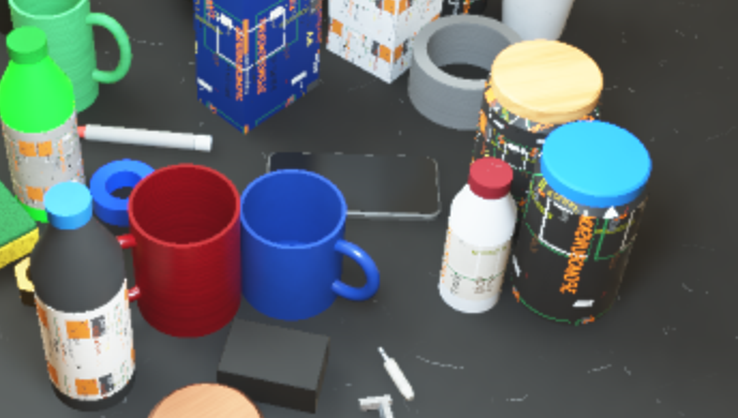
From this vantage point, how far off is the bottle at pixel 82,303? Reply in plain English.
The bottle at pixel 82,303 is at a depth of 85.5 cm.
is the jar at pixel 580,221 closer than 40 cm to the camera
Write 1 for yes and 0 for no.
0
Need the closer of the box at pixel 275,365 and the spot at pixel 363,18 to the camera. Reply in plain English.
The nearer to the camera, of the box at pixel 275,365 and the spot at pixel 363,18, is the box at pixel 275,365.
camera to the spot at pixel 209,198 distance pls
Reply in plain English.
The spot at pixel 209,198 appears at a camera distance of 99.4 cm.
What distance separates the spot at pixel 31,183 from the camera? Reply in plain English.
The picture puts the spot at pixel 31,183 at a depth of 103.3 cm.
